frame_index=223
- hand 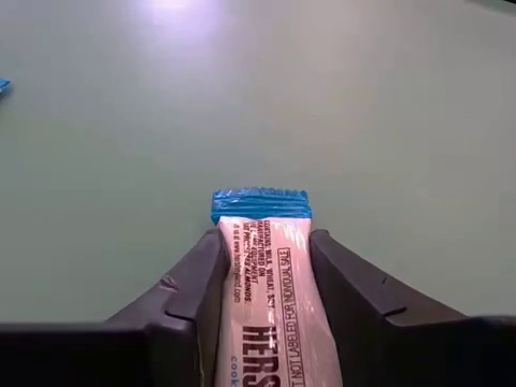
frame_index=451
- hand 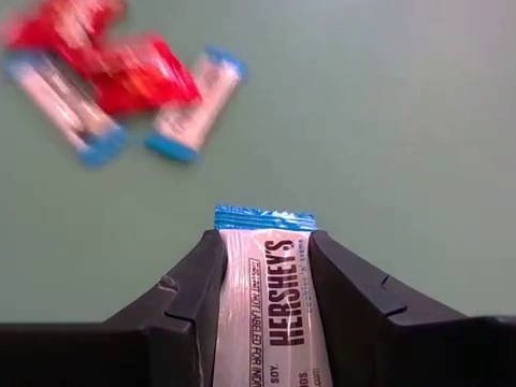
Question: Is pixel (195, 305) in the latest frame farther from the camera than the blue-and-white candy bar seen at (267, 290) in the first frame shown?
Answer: no

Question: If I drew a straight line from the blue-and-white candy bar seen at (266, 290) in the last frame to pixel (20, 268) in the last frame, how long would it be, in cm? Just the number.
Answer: 17.7

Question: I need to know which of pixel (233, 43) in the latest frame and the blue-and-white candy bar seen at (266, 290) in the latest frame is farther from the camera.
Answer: pixel (233, 43) in the latest frame

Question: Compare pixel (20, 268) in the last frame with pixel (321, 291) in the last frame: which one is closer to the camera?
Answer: pixel (321, 291) in the last frame

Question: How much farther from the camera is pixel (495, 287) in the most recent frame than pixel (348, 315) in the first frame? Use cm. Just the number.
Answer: 16.9

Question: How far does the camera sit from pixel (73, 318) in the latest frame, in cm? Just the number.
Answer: 18.9

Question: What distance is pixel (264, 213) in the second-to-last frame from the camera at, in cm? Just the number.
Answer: 11.2

